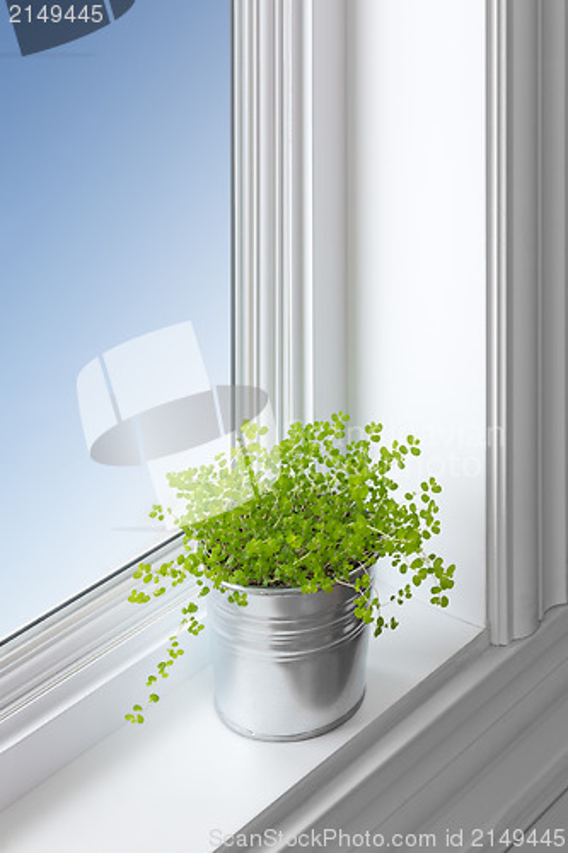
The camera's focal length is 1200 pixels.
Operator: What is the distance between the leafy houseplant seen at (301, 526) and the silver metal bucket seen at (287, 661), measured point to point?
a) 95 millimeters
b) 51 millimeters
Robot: a
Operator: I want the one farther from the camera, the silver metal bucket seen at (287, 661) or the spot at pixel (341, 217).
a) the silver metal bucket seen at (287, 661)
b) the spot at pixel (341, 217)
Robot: b
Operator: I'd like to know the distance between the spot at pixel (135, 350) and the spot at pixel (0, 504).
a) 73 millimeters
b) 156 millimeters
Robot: b
